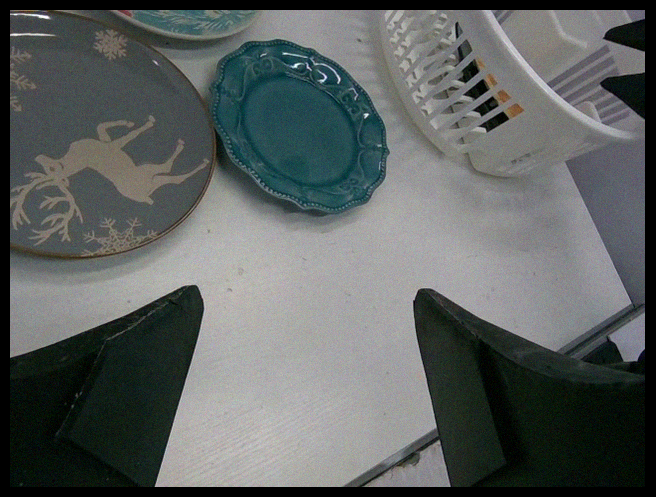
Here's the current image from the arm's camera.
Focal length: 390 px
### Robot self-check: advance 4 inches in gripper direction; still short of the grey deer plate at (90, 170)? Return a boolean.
true

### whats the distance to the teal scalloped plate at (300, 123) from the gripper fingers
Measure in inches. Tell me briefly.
Around 12.4 inches to the teal scalloped plate at (300, 123).

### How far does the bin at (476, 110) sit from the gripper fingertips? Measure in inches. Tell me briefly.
That's about 16.4 inches.

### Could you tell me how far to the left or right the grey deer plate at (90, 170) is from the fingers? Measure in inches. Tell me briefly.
7.0 inches left, approximately.

